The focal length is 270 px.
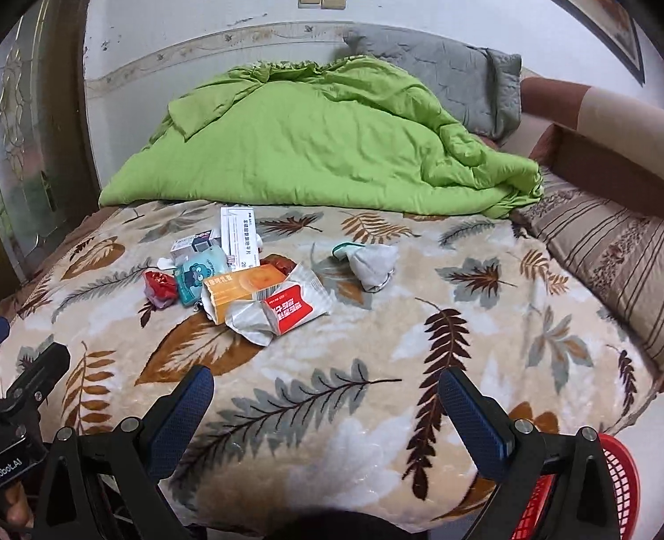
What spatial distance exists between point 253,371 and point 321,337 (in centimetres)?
8.4

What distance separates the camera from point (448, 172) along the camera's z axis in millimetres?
632

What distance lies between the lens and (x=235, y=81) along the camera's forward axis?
635mm

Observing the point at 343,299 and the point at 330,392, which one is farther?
the point at 343,299

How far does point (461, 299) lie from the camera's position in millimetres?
353

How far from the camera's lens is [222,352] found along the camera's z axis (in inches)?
10.39

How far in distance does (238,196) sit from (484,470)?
2.113 feet

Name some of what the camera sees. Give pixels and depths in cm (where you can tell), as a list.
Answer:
- orange box (238, 288): 29.6 cm
- blanket (376, 359): 26.6 cm
- red basket (615, 483)
- grey wad (376, 264): 34.9 cm

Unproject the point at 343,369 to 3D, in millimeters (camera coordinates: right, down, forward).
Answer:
(12, 98, 254)

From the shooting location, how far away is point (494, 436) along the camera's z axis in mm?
59

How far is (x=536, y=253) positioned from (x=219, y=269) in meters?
0.589

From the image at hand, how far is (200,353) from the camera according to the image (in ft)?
0.850

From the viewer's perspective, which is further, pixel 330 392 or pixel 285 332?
pixel 285 332

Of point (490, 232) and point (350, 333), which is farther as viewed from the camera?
point (490, 232)

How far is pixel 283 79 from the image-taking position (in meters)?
0.706

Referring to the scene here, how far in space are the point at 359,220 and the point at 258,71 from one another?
22.04 inches

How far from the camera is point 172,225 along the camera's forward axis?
0.504m

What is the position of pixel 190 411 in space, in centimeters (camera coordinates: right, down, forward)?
(-5.2, 5.1, 8.0)
